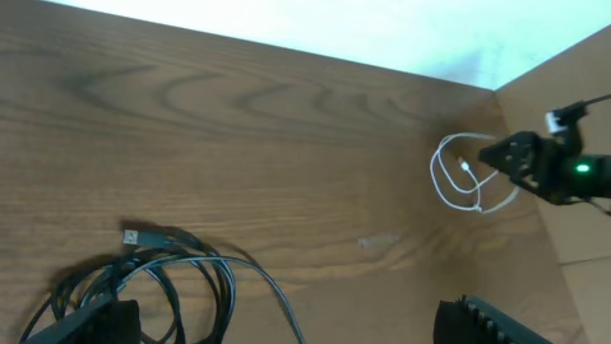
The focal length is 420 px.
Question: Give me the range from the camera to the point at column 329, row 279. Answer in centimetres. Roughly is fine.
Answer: Estimated at 53 centimetres.

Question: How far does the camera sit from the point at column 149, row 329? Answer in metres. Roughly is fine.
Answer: It's roughly 0.39 metres from the lens.

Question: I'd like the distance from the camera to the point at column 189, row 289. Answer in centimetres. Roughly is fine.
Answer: About 42 centimetres.

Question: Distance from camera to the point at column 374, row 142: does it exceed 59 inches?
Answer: No

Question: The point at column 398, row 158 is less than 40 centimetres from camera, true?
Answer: No

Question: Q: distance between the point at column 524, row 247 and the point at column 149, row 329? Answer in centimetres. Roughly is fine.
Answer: 72 centimetres

